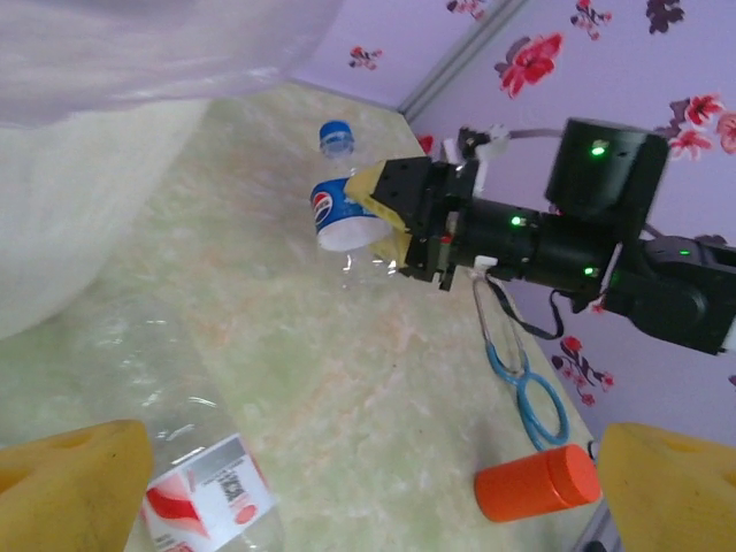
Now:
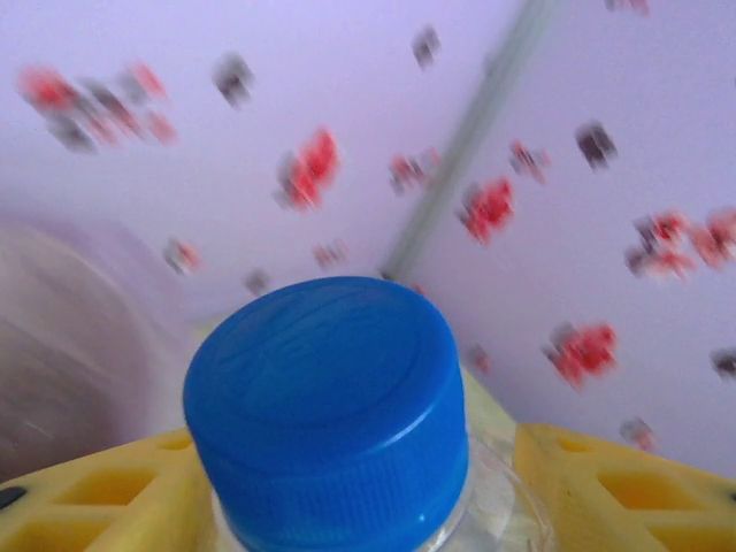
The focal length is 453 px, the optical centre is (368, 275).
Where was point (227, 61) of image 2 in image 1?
out of view
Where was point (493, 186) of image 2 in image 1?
[542, 35]
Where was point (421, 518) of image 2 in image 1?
moved
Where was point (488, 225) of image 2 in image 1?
[522, 76]
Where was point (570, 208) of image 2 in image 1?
[613, 71]
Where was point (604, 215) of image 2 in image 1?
[643, 83]
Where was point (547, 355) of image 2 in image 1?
hidden
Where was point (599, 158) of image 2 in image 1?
[662, 19]
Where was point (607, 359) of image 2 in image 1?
hidden
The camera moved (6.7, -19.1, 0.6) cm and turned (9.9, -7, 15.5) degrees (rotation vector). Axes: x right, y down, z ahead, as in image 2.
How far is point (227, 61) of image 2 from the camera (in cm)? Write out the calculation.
In image 1: out of view, so can't triangulate
Estimated depth: about 44.5 cm
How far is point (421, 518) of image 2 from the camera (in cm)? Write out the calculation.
In image 1: it moved, so can't triangulate
Estimated depth: about 6.4 cm
